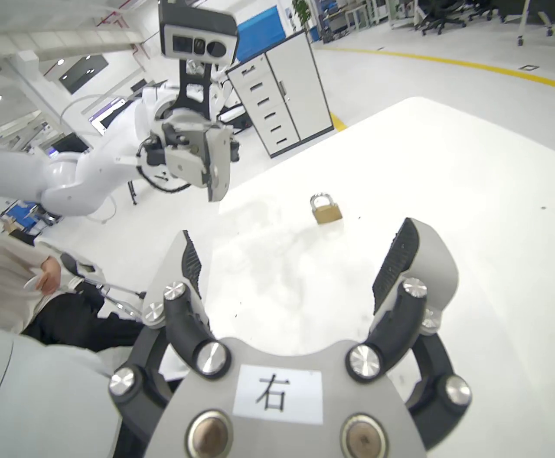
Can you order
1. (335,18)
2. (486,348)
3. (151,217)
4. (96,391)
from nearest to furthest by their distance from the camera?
(486,348), (96,391), (151,217), (335,18)

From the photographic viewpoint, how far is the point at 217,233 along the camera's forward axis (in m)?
0.517

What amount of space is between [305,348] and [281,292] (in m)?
0.086

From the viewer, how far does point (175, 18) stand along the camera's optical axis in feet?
0.513

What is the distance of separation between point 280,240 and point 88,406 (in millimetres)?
416

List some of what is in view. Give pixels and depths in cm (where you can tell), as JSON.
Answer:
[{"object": "brass padlock", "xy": [327, 209], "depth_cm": 34.4}, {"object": "white character label", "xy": [277, 397]}]

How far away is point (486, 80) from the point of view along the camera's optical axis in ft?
5.055

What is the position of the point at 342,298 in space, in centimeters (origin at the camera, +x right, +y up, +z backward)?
(7.8, -9.7, -26.2)

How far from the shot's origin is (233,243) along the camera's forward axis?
453mm

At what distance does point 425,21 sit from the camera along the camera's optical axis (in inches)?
119.84

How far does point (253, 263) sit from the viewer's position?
384 mm

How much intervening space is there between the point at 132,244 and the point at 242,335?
2895 millimetres

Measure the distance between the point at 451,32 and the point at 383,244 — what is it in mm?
4144

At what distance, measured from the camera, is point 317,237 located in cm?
34.8

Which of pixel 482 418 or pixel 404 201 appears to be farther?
pixel 404 201

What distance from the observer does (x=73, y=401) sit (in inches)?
10.36

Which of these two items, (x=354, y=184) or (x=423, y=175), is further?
(x=354, y=184)

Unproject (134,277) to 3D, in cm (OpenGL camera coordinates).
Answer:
(-144.2, -55.0, -196.5)
